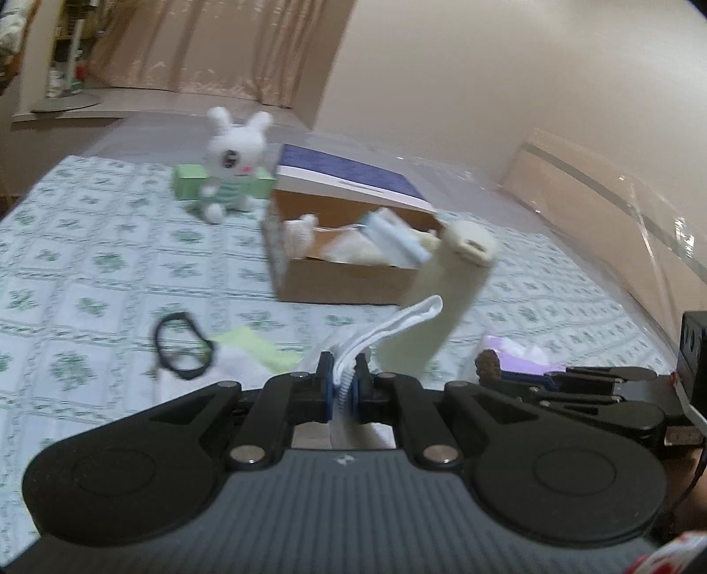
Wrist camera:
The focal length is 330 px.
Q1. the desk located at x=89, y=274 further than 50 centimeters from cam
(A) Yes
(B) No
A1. (B) No

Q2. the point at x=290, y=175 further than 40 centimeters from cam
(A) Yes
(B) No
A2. (A) Yes

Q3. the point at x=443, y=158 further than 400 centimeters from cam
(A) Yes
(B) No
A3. (B) No

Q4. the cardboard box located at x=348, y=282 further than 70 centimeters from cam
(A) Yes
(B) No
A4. (B) No

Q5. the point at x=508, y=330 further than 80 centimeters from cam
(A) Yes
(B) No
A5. (B) No

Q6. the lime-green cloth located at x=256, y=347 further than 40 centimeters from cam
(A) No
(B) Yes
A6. (A) No

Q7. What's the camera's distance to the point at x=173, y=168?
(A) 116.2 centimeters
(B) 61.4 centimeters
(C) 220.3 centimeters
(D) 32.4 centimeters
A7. (B) 61.4 centimeters

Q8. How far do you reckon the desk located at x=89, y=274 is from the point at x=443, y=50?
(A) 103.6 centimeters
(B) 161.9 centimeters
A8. (B) 161.9 centimeters

